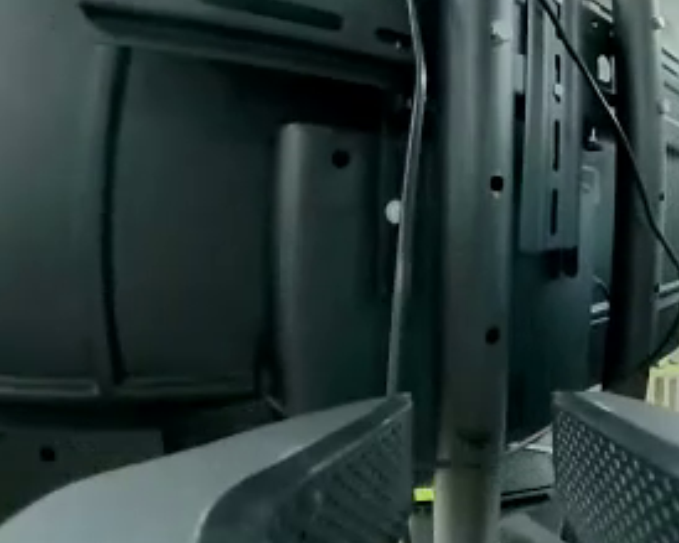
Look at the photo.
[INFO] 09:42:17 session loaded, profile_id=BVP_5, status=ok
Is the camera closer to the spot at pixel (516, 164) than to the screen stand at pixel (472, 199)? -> No.
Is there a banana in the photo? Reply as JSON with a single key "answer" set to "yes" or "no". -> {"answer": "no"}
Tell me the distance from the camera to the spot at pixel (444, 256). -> 21.5 centimeters.
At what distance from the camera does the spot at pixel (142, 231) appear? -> 26.9 centimeters.
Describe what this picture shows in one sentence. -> A gripper with textured inner pads faces an upright metal pole, with dark panels, a slotted bracket and cables behind it.
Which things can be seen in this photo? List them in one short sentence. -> Two gripper jaws, upright metal poles with holes, a slotted bracket, cables and dark panels are in view.
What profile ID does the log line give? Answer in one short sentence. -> The profile ID is BVP_5.
